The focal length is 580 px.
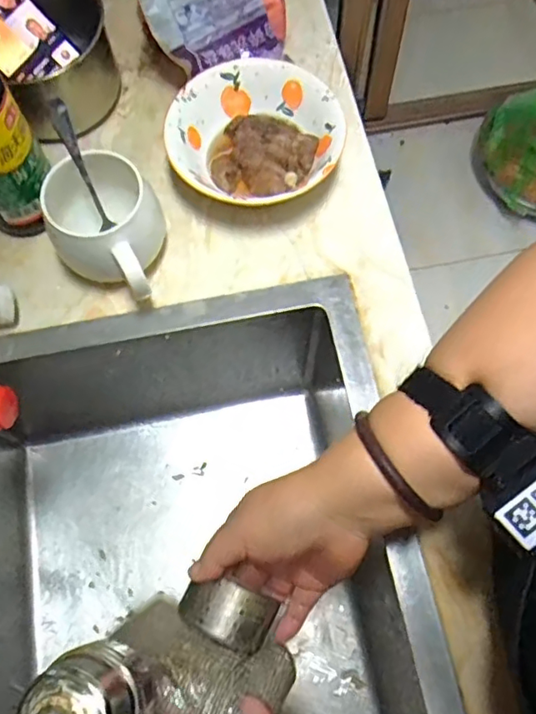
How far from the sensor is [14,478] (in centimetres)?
61.8

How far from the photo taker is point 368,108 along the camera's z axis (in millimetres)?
1416

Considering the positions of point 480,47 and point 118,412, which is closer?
point 118,412

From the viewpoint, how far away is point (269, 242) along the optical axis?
1.685ft

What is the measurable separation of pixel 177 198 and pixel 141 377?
0.171 metres

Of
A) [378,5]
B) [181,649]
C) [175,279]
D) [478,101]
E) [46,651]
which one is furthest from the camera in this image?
[478,101]

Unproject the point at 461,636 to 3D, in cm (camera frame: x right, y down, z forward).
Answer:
(13.3, 19.2, 39.5)

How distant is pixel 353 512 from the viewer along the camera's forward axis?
339 millimetres

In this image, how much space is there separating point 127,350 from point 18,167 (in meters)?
0.164

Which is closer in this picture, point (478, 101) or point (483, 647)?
point (483, 647)

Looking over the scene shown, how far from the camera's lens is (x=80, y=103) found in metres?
0.536

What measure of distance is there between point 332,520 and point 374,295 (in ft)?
0.713

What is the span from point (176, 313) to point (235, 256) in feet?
0.240

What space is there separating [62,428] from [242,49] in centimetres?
43.1

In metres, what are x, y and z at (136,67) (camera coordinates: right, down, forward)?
(-0.131, -0.287, 0.584)

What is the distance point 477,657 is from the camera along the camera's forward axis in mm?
389

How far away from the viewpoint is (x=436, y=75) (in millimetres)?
1631

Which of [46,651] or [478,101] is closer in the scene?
[46,651]

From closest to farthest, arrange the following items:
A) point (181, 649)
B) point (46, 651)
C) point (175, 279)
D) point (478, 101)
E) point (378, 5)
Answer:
point (181, 649) < point (175, 279) < point (46, 651) < point (378, 5) < point (478, 101)

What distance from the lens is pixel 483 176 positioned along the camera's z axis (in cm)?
133.5

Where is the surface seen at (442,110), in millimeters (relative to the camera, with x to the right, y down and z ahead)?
(427, -603, 1444)

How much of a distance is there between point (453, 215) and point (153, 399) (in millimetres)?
988

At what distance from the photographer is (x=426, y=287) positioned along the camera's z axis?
1299 mm
